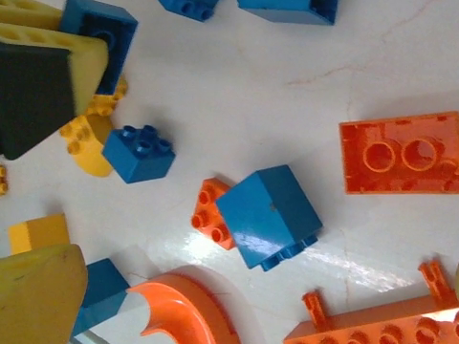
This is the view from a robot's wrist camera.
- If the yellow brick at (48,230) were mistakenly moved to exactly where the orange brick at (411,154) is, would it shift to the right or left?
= right
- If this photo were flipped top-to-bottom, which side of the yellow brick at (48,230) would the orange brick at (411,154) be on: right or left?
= right
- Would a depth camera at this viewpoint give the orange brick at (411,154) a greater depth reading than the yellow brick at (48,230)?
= no
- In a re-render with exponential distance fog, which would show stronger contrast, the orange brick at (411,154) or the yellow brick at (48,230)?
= the orange brick
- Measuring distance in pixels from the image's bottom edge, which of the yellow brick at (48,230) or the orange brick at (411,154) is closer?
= the yellow brick
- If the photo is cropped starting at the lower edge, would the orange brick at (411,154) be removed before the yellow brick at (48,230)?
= no
